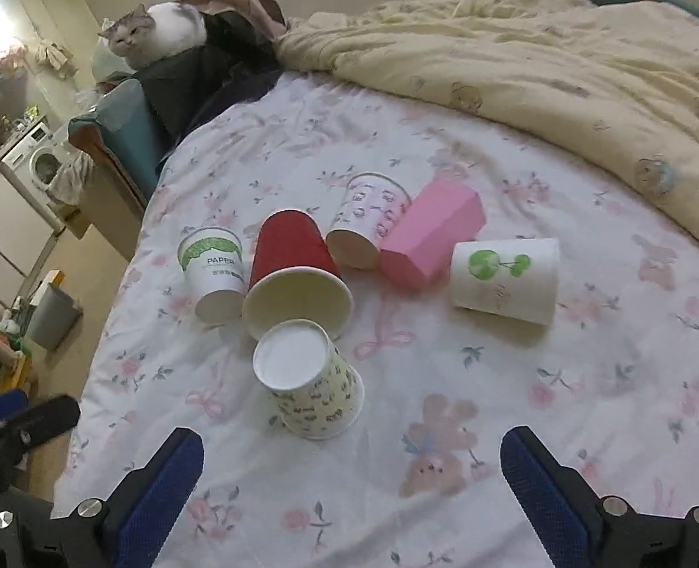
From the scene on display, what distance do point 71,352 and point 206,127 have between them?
3.760ft

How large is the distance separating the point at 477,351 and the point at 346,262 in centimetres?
14.6

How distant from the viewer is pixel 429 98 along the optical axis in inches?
20.23

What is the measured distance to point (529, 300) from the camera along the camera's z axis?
0.234 metres

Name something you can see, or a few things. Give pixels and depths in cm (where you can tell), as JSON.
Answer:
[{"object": "yellow patterned cup", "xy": [316, 386], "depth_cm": 21.7}, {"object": "grey bin", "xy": [52, 315], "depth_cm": 116.6}, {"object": "red cup", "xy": [292, 280], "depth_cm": 26.1}, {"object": "pink angular cup", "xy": [431, 232], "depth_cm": 29.0}, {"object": "pink-print cup", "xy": [369, 218], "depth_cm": 31.1}, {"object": "green band", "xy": [209, 244]}]

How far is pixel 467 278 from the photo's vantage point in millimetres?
259

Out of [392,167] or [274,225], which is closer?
[274,225]

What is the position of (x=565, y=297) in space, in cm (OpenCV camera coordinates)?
(18.1, 0.6, 26.7)

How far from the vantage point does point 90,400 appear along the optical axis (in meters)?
0.306

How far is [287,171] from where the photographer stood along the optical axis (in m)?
0.500

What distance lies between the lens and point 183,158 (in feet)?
1.940

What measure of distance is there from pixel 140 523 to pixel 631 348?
31.3 centimetres

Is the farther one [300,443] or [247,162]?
[247,162]

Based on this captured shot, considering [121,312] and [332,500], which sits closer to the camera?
[332,500]

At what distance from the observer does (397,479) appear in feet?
0.700

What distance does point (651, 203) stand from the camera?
0.287m

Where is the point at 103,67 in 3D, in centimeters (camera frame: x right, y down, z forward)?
(-81.1, -75.8, 84.6)

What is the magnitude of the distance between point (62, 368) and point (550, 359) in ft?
5.315
